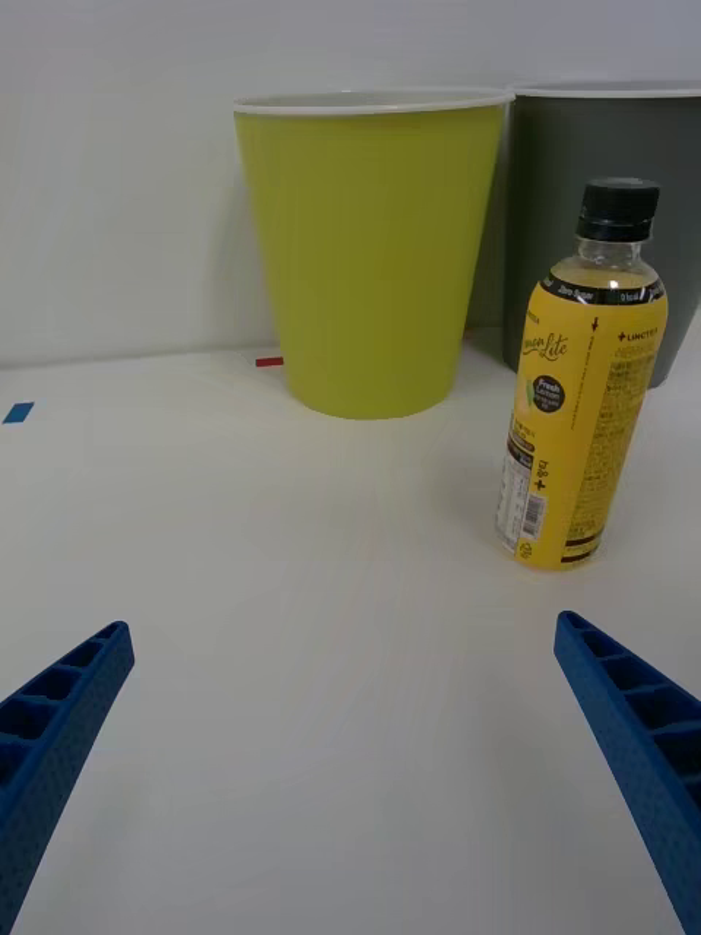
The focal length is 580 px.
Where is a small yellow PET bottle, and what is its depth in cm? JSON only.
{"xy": [586, 380], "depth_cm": 26.6}
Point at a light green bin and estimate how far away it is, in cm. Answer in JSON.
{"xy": [367, 247], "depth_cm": 39.2}
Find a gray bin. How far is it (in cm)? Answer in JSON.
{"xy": [570, 154], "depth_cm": 40.6}
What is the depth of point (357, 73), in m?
0.488
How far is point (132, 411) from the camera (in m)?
0.513
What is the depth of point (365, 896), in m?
0.201
